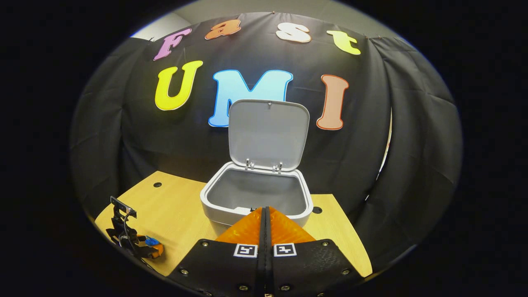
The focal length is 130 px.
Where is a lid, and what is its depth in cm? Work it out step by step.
Location: (268, 123)
Endpoints: (228, 131), (306, 138)
Size in the image = √((306 − 228)² + (138 − 131)²) = 78 px
Physical size ≈ 19.1 cm
Distance from the camera = focal length × physical size / size in the image = 130 × 19.1 / 78 = 31.8 cm
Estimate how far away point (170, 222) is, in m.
0.339
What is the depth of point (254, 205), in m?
0.412
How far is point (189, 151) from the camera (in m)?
0.575
